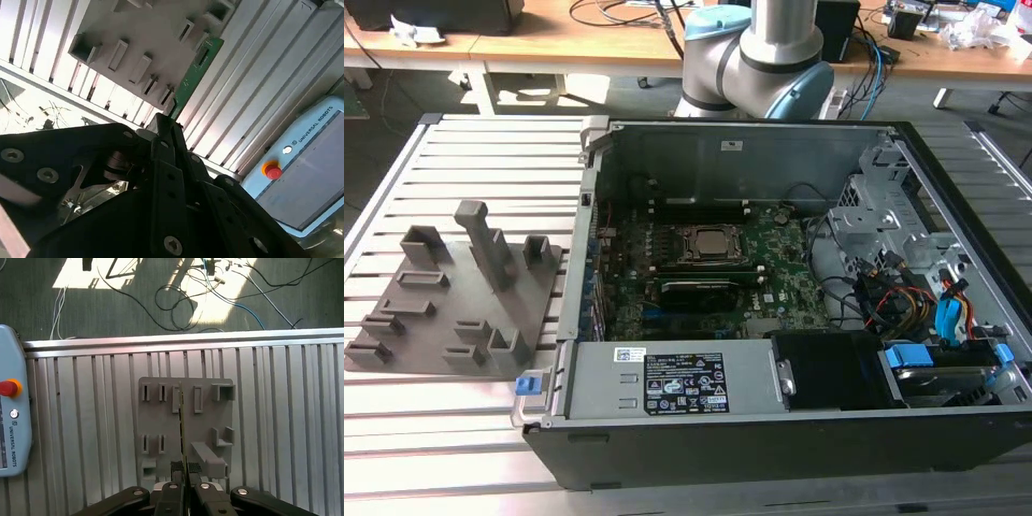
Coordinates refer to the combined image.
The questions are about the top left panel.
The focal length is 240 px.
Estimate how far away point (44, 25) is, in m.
0.415
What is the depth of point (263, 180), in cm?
49.3
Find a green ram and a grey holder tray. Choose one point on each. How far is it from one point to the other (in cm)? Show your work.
Green ram: at (196, 67), depth ≈ 16.1 cm
Grey holder tray: at (140, 30), depth ≈ 40.3 cm
Offset across the image ≈ 14.7 cm
Depth offset = 40.3 - 16.1 = 24.2 cm
Distance = √(offset across the image² + depth offset²) = √(14.7² + 24.2²) = 28.3 cm
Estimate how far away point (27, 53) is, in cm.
43.9
